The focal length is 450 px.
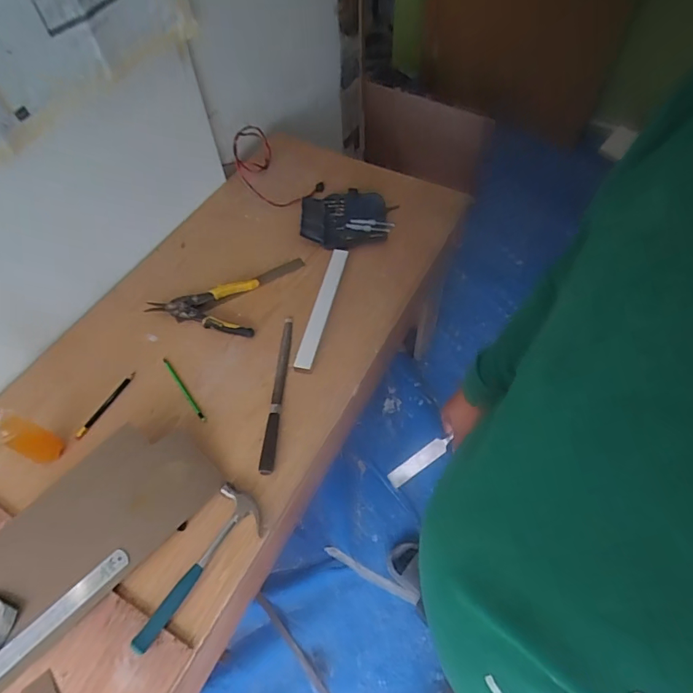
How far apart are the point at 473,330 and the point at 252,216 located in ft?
2.90

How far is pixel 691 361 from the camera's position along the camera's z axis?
18.4cm

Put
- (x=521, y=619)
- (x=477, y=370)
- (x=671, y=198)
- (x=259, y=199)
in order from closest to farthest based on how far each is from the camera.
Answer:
1. (x=671, y=198)
2. (x=521, y=619)
3. (x=477, y=370)
4. (x=259, y=199)

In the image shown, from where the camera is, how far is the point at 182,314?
0.95 metres

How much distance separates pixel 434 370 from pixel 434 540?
1.21m

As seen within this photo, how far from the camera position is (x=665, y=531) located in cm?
18.7

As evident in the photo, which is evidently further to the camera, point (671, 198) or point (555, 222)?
point (555, 222)

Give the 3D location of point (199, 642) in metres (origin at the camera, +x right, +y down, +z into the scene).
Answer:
(-0.212, 0.425, 0.654)

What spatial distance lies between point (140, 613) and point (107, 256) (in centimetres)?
91.6

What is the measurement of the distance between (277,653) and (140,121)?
1.25 m

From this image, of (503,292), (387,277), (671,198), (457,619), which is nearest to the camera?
(671,198)

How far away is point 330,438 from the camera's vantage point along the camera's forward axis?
824 millimetres

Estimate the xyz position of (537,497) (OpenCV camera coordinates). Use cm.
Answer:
(10.9, 8.6, 25.9)

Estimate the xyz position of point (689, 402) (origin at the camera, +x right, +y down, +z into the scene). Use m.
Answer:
(0.138, 0.022, 0.183)

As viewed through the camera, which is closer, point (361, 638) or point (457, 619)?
point (457, 619)

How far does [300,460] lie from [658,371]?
65.8 centimetres

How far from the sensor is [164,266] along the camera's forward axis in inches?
40.85

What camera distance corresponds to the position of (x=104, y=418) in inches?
33.14

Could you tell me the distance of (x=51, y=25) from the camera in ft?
2.30

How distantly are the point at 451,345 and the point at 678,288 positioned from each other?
4.582 feet

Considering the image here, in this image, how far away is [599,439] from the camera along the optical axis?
0.22 metres

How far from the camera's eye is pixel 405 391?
4.883 feet
